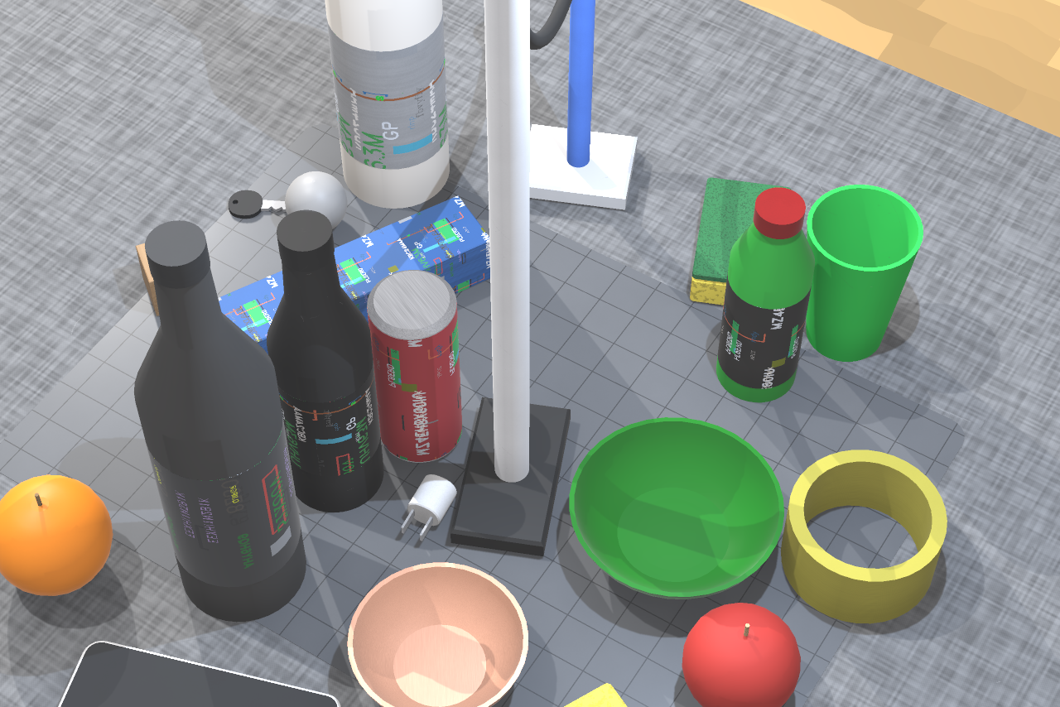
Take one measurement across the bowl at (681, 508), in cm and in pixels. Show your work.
Actual size ≈ 12.9 cm
Opposite edges: (569, 508), (783, 508)
Apparent size = 783 - 569 = 214 px
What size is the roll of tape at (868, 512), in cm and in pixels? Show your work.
Actual size ≈ 10.5 cm
Opposite edges: (836, 618), (886, 454)
Apparent size = sqrt((886 - 836)^2 + (618 - 454)^2) = 171 px
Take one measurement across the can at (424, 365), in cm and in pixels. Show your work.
Actual size ≈ 5.1 cm
Opposite edges: (374, 368), (459, 363)
Apparent size = sqrt((459 - 374)^2 + (368 - 363)^2) = 85 px
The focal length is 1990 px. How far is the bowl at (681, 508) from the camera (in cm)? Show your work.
Depth = focal length * actual size / apparent size = 1990 * 12.9 / 214 = 120.0 cm
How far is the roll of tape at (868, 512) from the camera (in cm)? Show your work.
Depth = focal length * actual size / apparent size = 1990 * 10.5 / 171 = 122.2 cm
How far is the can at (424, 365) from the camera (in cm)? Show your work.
Depth = focal length * actual size / apparent size = 1990 * 5.1 / 85 = 119.4 cm
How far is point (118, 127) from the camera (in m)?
1.447
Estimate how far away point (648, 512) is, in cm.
123.7
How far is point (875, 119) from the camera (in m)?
1.453
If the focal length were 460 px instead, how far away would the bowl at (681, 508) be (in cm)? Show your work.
Depth = focal length * actual size / apparent size = 460 * 12.9 / 214 = 27.7 cm
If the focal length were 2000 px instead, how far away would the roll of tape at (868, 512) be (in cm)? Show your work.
Depth = focal length * actual size / apparent size = 2000 * 10.5 / 171 = 122.8 cm
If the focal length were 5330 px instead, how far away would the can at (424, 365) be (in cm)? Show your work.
Depth = focal length * actual size / apparent size = 5330 * 5.1 / 85 = 319.8 cm
